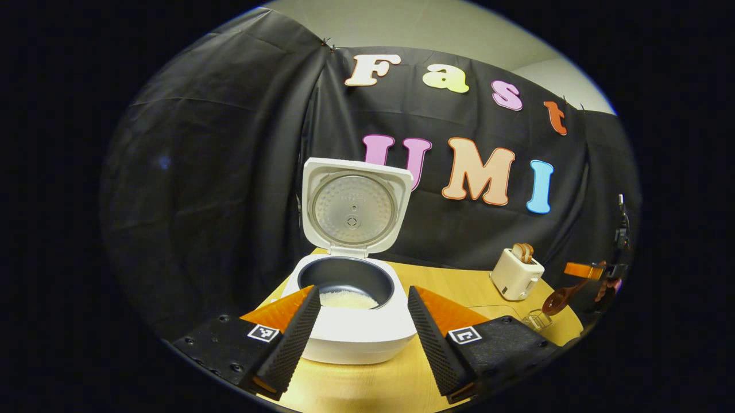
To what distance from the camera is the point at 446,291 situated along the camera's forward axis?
51.9 centimetres

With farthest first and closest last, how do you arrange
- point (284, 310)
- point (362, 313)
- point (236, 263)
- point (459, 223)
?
point (459, 223) > point (236, 263) > point (362, 313) > point (284, 310)

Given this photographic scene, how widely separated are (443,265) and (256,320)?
0.84 m

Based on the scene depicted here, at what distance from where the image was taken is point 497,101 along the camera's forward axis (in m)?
0.54

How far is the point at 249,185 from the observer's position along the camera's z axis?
58.0 cm

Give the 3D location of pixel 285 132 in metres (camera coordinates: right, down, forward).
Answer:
(-0.347, -0.372, 0.650)

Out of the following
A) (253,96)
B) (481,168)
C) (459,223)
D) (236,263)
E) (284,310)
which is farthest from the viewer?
(459,223)

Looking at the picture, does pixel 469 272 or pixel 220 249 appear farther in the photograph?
pixel 469 272

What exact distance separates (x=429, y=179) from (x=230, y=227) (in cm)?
79.8

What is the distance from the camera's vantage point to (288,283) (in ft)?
0.96

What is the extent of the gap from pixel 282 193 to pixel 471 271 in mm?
893

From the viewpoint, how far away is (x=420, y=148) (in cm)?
69.2

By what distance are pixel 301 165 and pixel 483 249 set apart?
94.2 centimetres

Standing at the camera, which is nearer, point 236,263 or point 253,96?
point 253,96

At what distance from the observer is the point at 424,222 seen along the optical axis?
29.63 inches

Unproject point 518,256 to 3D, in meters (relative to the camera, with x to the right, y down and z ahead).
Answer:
(0.507, 0.176, 0.449)

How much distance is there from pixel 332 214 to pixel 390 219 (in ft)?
0.41

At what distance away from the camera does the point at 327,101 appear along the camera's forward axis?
706 mm

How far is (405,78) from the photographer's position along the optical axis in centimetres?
64.0

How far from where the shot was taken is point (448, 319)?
8.3 centimetres

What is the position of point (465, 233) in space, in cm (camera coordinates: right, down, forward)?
(43.0, 11.4, 72.1)

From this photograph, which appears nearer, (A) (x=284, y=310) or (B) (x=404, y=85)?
(A) (x=284, y=310)

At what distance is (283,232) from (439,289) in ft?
2.25
